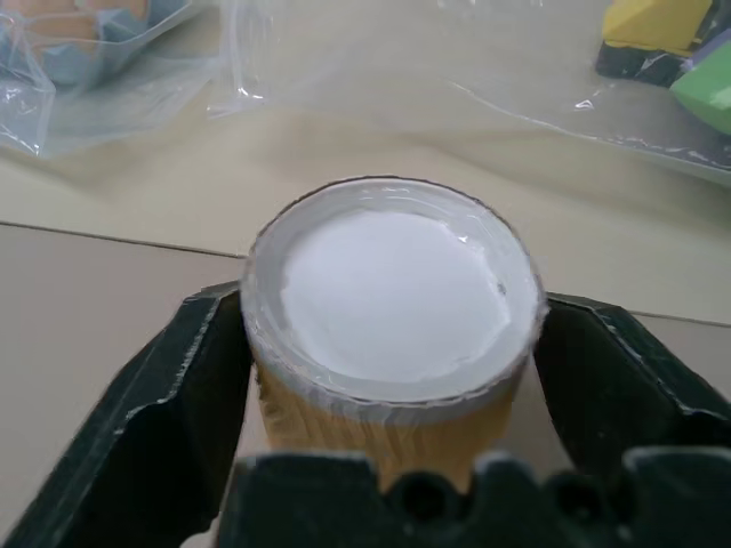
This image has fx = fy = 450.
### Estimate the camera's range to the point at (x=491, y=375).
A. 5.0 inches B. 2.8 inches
B. 2.8 inches

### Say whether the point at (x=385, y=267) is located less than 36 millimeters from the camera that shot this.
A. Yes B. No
B. No

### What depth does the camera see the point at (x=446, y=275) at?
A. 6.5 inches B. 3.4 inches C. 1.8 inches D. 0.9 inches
B. 3.4 inches

